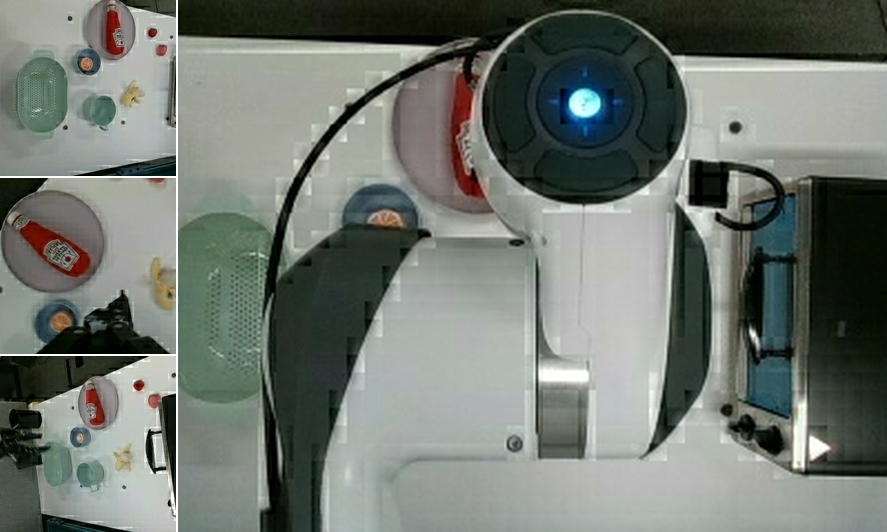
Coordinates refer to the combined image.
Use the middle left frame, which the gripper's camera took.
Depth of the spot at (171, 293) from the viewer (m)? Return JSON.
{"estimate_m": 0.545}
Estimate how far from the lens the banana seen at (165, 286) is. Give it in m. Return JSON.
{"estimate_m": 0.547}
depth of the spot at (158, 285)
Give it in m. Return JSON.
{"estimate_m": 0.550}
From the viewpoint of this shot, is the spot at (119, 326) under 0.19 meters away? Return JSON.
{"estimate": true}
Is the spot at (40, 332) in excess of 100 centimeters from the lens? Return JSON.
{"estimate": false}
